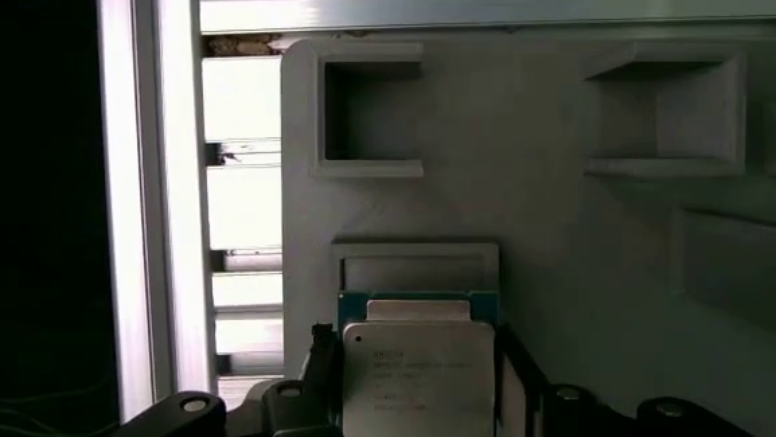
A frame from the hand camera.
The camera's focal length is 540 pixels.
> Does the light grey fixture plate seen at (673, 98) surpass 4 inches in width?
No.
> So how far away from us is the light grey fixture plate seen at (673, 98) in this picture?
7.0 inches.
